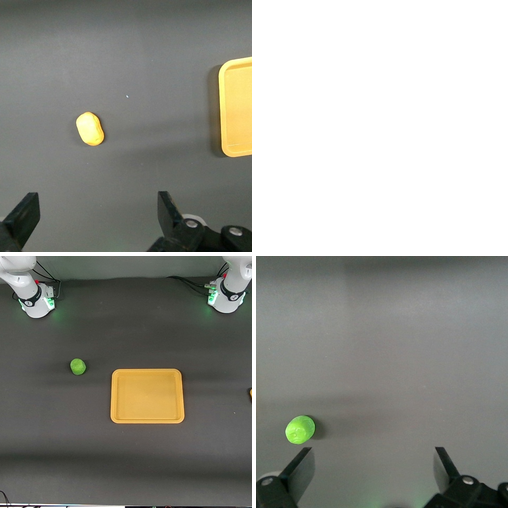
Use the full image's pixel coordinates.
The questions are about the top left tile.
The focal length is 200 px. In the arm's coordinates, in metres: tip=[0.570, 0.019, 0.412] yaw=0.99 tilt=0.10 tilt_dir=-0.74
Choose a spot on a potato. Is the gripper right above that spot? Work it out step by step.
Potato: at (90, 129)
Going straight down, the gripper lands at: (110, 123)
Gap right in the image ~ -0.052 m
Gap up in the image ~ -0.007 m
Image right, in the arm's axes = (cos(yaw), sin(yaw)) = (cos(0.99), sin(0.99)) = (0.549, 0.836)
Image up, in the arm's axes = (-sin(yaw), cos(yaw)) = (-0.836, 0.549)
Move = gap right * image right + gap up * image up = -0.052 * (0.549, 0.836) + (-0.007) * (-0.836, 0.549) = (-0.023, -0.047) m
New position = tip + move = (0.570, 0.019) + (-0.023, -0.047) = (0.547, -0.028) m
Distance to move = sqrt((-0.023)**2 + (-0.047)**2) = 0.052 m
Lined up (within 0.02 m)? 0.052 >= 0.02, so no
